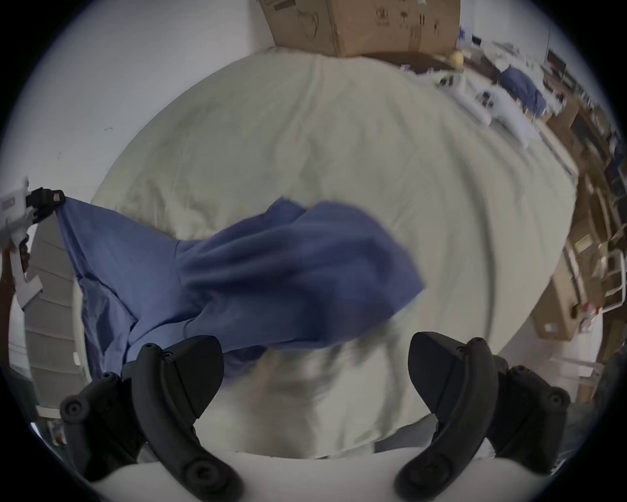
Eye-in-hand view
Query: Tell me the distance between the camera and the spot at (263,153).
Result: The depth is 7.4 in.
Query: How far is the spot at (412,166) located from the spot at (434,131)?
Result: About 2.9 in.
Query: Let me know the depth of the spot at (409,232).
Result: Approximately 5.2 in.
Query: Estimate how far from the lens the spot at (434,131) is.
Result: I'd estimate 6.1 in.
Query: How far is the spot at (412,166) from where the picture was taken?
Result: About 5.8 in from the camera.
